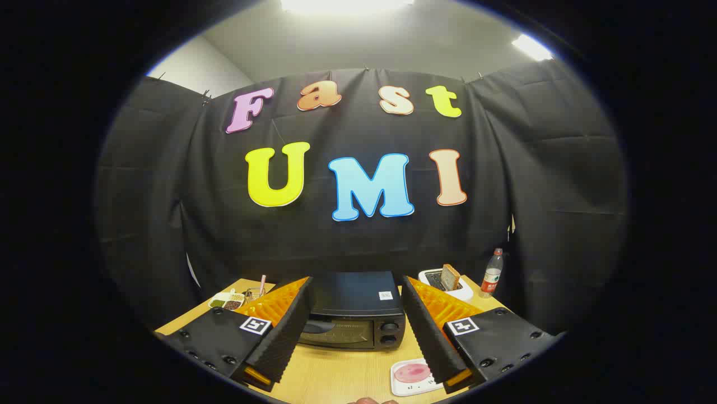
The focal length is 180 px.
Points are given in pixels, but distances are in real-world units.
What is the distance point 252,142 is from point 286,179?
308 millimetres

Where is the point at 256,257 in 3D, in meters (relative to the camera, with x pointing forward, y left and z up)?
(0.691, 0.495, -0.279)

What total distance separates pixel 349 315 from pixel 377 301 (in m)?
0.07

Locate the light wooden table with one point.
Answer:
[341, 373]

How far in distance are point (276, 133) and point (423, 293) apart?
896 millimetres

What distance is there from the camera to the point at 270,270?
0.70m

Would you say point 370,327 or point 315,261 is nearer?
point 370,327

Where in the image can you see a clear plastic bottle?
(491, 273)

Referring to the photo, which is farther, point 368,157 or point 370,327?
point 368,157

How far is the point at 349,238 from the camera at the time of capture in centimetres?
73.8

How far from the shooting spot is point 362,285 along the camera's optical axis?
0.42 m

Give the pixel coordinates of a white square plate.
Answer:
(411,376)

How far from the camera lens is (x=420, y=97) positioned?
79.8cm

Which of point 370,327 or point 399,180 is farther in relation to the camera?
point 399,180

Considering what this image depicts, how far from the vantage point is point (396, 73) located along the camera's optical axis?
79.9 centimetres

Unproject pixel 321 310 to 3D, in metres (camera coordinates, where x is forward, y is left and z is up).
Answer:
(0.293, 0.083, -0.242)

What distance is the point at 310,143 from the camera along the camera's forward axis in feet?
2.43

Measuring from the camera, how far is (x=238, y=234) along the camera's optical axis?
683 mm

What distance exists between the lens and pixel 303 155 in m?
0.73

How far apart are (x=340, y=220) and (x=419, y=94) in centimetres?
89.0
